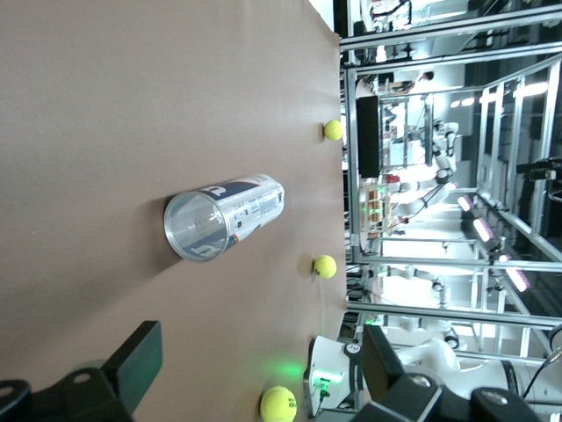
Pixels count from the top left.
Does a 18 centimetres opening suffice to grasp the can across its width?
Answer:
Yes.
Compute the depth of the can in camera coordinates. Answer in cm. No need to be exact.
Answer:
35 centimetres.
